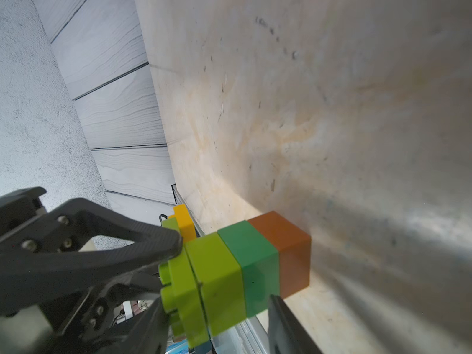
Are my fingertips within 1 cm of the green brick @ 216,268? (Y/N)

N

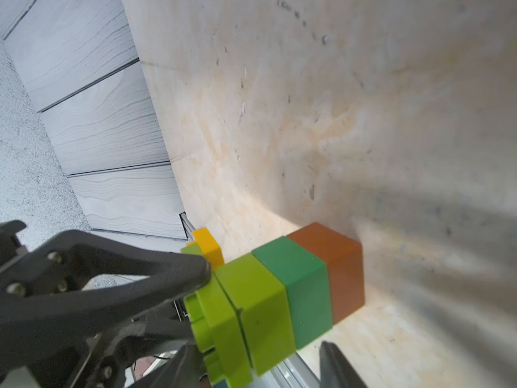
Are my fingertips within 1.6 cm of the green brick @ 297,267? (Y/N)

N

